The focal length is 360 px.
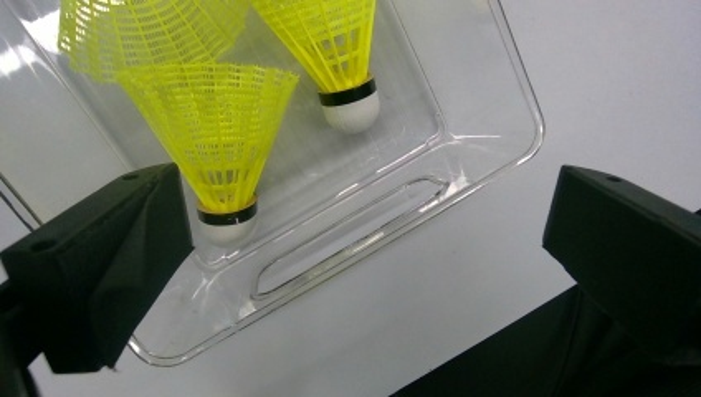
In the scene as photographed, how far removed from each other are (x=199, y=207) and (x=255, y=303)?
6.9 centimetres

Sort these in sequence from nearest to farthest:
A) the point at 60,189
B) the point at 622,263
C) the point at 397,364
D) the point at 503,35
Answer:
the point at 622,263 < the point at 60,189 < the point at 503,35 < the point at 397,364

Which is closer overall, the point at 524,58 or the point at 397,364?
the point at 524,58

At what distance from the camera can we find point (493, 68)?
195 mm

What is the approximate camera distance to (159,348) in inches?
7.47

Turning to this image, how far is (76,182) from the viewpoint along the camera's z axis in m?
0.17

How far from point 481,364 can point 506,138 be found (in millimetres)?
201

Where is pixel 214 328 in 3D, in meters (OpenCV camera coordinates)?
(-0.073, 0.071, 0.194)

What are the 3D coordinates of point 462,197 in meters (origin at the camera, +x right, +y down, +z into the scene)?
(0.065, 0.000, 0.207)

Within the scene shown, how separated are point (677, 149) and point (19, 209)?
37.2 centimetres

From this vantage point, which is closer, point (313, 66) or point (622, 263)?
point (622, 263)

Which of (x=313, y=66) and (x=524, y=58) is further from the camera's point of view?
(x=524, y=58)

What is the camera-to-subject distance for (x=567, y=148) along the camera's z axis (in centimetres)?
21.4

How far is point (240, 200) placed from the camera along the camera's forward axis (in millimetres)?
153

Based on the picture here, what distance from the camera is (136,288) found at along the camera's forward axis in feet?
0.23

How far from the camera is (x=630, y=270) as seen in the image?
0.07 m

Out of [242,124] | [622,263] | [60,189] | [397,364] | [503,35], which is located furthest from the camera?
[397,364]

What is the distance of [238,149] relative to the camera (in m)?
0.14

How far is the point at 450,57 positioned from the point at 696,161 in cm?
18.8

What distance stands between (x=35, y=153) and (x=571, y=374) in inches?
16.21

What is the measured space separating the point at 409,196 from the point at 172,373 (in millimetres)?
162

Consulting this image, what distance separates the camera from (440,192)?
0.20 m

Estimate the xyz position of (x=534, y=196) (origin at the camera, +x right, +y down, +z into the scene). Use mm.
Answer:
(113, -1, 216)
